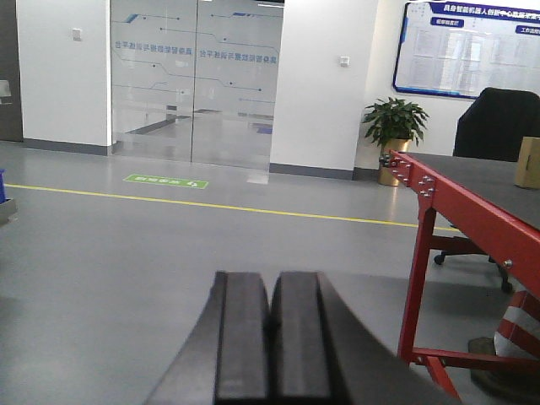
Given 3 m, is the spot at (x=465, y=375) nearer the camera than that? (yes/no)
Yes
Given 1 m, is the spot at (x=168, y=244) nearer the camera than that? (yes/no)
No
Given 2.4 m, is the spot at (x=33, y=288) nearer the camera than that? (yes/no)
Yes
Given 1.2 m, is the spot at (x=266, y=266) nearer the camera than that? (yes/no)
No
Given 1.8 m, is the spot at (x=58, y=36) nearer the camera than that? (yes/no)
No
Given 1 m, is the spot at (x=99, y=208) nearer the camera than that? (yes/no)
No
